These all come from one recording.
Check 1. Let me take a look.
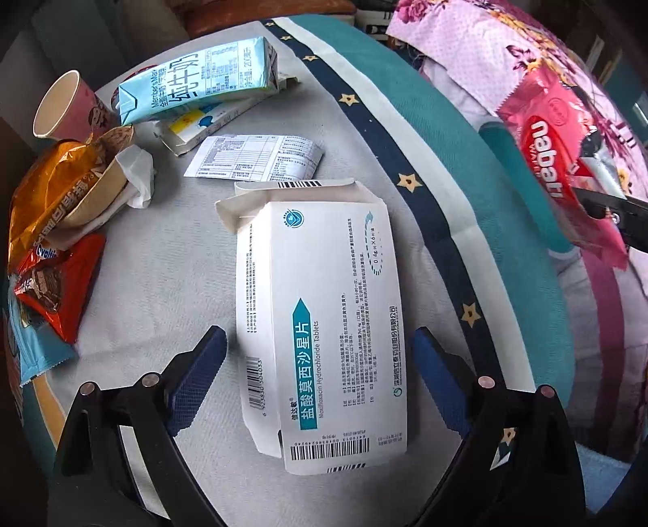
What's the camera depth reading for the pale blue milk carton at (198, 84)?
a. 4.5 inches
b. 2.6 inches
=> a. 4.5 inches
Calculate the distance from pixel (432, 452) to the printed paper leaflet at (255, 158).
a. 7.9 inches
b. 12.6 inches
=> a. 7.9 inches
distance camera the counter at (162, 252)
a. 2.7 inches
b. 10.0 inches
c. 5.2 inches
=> c. 5.2 inches
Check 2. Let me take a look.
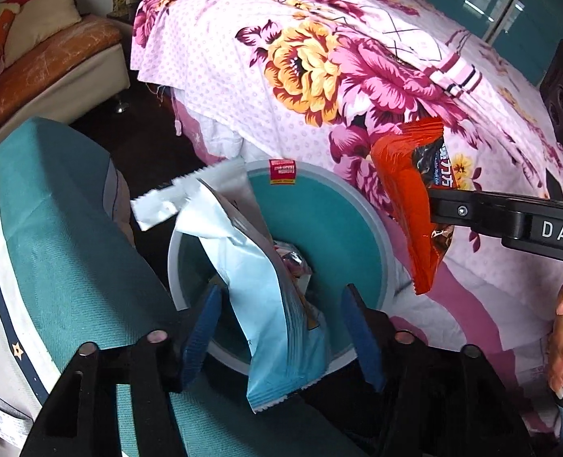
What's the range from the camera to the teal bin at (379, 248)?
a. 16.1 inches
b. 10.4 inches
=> b. 10.4 inches
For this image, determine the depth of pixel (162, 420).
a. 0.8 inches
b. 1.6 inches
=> b. 1.6 inches
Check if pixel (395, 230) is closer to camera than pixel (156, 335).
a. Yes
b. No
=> b. No
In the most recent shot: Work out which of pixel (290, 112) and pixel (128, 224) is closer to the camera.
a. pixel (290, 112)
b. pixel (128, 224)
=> a. pixel (290, 112)
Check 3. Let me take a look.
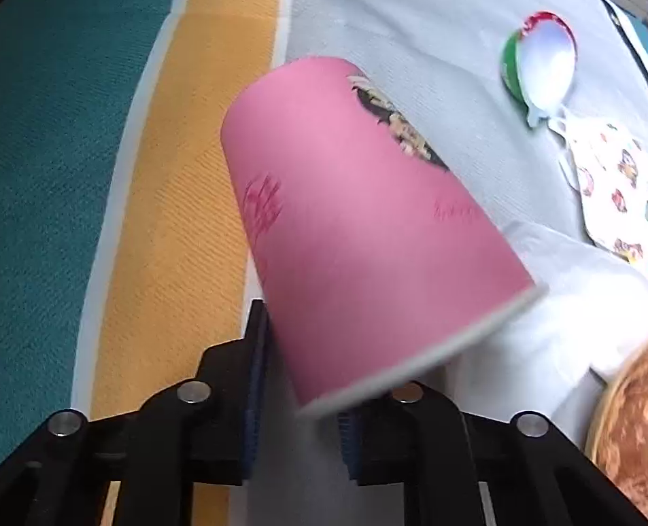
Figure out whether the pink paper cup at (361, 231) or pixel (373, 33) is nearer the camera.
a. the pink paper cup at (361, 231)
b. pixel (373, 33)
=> a. the pink paper cup at (361, 231)
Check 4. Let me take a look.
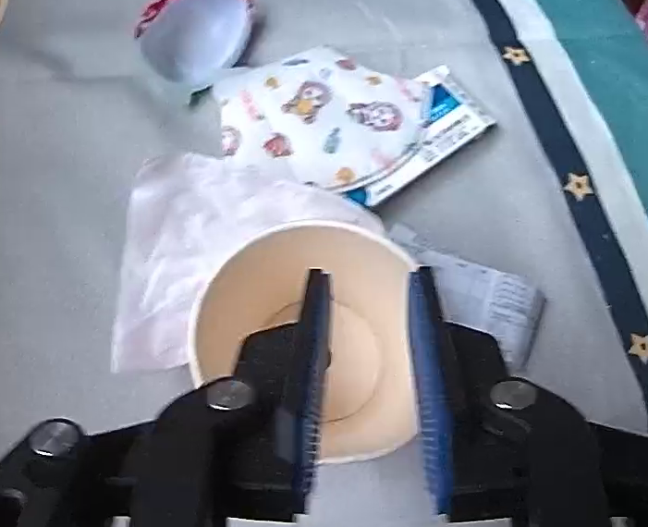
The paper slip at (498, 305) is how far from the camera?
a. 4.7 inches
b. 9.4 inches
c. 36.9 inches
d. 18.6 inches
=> b. 9.4 inches
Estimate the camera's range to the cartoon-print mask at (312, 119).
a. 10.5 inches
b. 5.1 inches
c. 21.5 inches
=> a. 10.5 inches
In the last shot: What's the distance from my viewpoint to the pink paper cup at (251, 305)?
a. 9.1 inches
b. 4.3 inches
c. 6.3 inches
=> c. 6.3 inches
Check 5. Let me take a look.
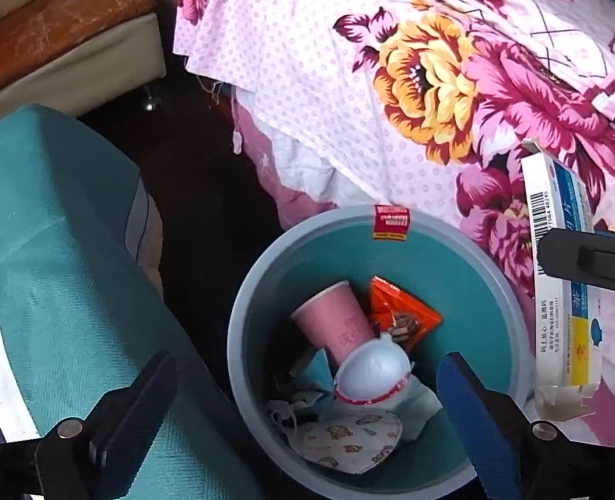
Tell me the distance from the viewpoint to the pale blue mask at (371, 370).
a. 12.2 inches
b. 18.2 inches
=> a. 12.2 inches
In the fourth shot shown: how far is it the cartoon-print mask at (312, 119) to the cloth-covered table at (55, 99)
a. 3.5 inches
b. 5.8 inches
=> b. 5.8 inches
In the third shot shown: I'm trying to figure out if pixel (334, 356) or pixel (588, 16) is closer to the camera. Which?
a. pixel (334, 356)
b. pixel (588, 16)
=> a. pixel (334, 356)
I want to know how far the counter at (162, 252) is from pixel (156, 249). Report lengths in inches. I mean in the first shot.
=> 0.2 inches.
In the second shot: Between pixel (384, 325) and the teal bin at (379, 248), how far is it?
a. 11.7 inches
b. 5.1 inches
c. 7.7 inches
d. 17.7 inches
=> c. 7.7 inches
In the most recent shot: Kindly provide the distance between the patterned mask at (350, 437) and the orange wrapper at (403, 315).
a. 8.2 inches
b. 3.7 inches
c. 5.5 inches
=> c. 5.5 inches
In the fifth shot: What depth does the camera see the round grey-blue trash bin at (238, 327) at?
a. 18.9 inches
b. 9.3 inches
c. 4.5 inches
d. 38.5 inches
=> b. 9.3 inches
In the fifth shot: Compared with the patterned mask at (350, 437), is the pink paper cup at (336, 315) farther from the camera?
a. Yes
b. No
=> a. Yes
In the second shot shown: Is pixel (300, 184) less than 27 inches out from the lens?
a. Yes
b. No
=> a. Yes
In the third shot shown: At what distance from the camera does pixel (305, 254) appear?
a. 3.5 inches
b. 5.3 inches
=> a. 3.5 inches
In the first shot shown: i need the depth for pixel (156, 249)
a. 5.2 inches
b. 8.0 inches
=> a. 5.2 inches
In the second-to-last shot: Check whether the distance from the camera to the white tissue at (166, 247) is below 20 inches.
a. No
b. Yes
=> b. Yes
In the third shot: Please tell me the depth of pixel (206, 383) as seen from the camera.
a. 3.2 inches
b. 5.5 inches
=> a. 3.2 inches
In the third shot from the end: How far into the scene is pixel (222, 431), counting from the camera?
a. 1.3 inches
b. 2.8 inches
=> b. 2.8 inches
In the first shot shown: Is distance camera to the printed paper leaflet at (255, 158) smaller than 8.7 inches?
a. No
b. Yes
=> b. Yes
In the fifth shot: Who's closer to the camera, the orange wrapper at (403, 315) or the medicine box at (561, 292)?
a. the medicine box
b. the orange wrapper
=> a. the medicine box
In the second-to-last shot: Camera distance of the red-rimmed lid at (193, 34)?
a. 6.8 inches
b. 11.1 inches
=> b. 11.1 inches
